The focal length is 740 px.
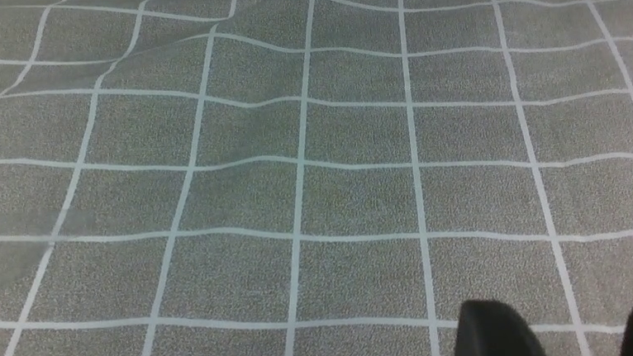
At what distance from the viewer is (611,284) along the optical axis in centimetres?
29.5

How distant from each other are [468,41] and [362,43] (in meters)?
0.058

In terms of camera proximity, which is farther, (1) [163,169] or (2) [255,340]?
(1) [163,169]

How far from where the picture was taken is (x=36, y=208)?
324 millimetres

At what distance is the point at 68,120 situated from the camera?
1.208 ft

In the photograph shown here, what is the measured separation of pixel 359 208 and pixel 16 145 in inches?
6.64

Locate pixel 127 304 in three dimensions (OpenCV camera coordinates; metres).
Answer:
(-0.073, 0.049, 0.286)

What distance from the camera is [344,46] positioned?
413mm

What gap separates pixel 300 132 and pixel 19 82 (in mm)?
159

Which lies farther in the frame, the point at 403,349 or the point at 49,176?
the point at 49,176

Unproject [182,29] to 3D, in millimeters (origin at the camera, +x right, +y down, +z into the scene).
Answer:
(-78, -87, 430)

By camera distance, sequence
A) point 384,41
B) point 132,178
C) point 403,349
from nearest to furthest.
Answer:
point 403,349 < point 132,178 < point 384,41

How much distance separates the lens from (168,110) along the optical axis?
1.223 ft

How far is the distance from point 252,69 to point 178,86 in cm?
4.0

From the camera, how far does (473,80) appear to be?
1.281 ft

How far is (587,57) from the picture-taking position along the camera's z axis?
405mm

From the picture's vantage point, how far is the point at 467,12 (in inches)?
17.16

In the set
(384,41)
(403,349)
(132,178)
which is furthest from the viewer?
(384,41)

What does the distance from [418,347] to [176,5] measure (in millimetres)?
270

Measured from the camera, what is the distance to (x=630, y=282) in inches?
11.65

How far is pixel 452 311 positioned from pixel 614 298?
62 millimetres

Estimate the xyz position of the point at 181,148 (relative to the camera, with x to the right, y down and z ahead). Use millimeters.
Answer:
(-64, -14, 352)
